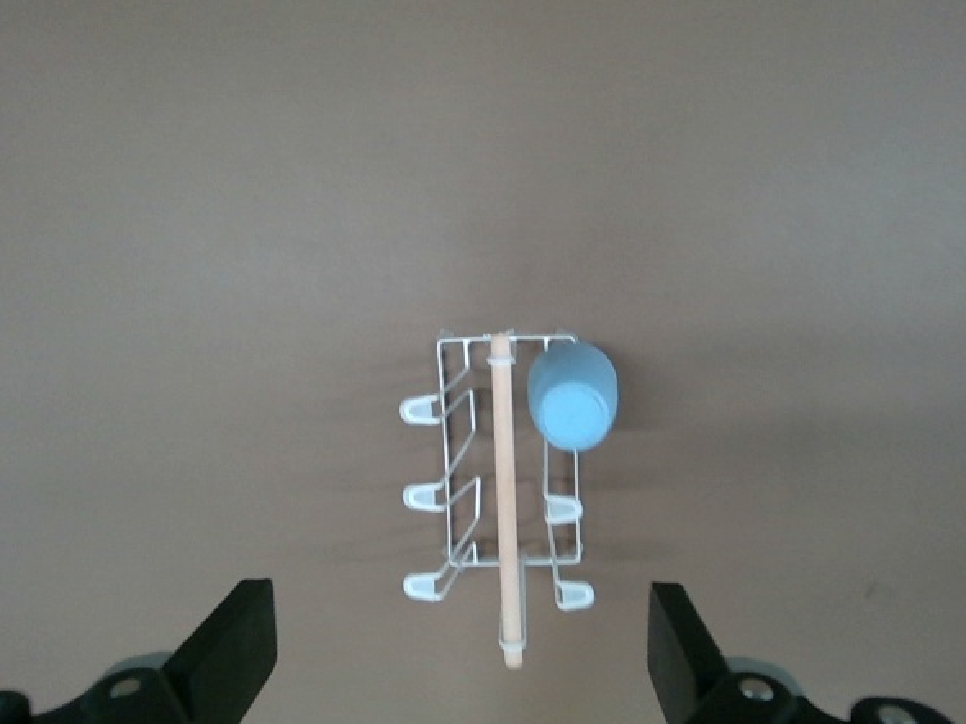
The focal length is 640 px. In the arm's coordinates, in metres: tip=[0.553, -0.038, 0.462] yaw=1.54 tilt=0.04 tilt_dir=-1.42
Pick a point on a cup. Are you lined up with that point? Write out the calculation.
Cup: pixel (573, 397)
Where the gripper would land: (504, 428)
Gap right in the picture ≈ 0.049 m
Gap up in the picture ≈ 0.021 m
Picture right, in the arm's axes = (cos(yaw), sin(yaw)) = (cos(1.54), sin(1.54)) = (0.031, 1.000)
Picture up, in the arm's axes = (-sin(yaw), cos(yaw)) = (-1.000, 0.031)
Move = gap right × picture right + gap up × picture up = 0.049 × (0.031, 1.000) + 0.021 × (-1.000, 0.031) = (-0.019, 0.050) m
Goal = tip + move = (0.553, -0.038) + (-0.019, 0.050) = (0.534, 0.012) m
Length of the move = √((-0.019)² + 0.050²) = 0.053 m
Lined up (within 0.02 m)? 0.053 ≥ 0.02, so no
